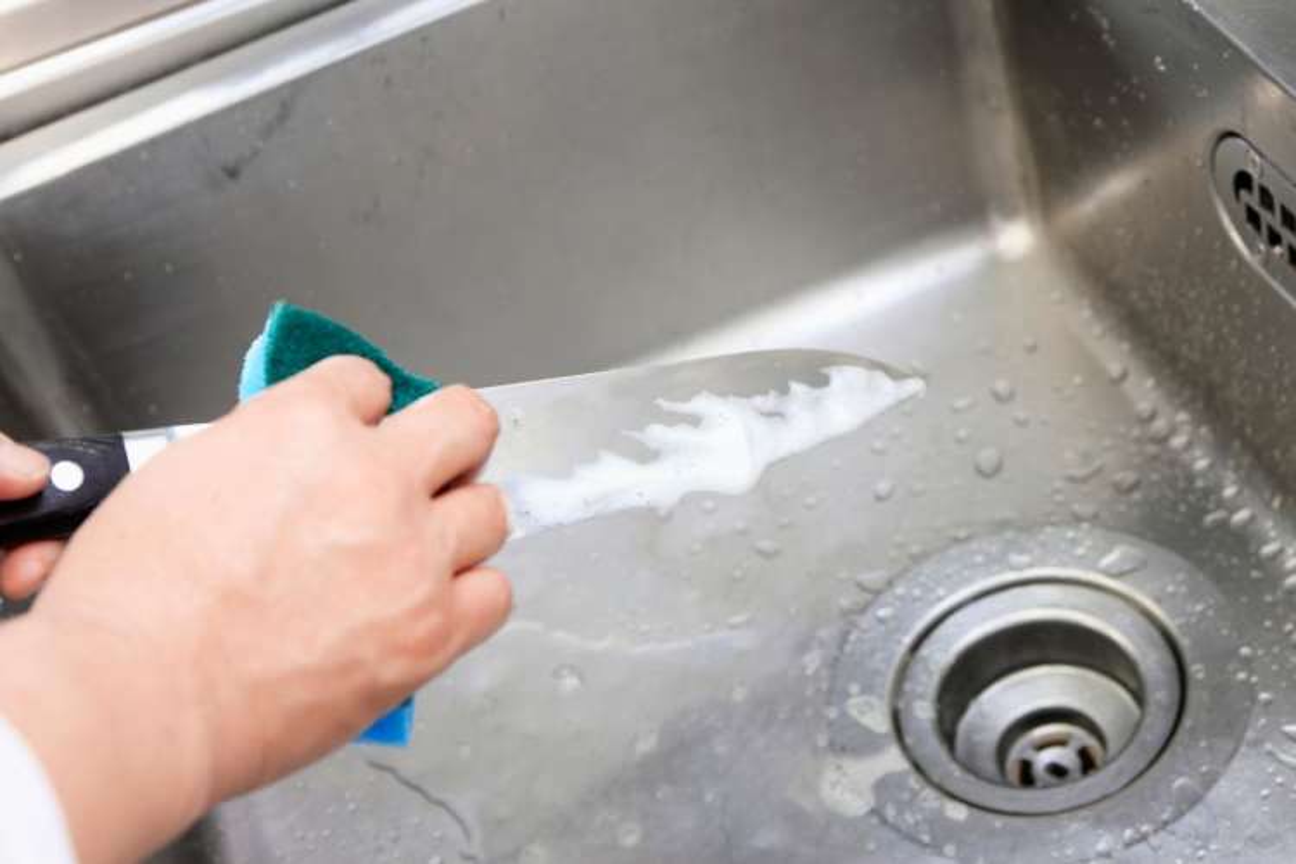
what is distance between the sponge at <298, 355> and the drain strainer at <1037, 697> 24.9 cm
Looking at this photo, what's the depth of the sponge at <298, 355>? 62.8 cm
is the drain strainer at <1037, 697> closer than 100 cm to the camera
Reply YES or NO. YES
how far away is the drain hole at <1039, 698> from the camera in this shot 75.9 cm
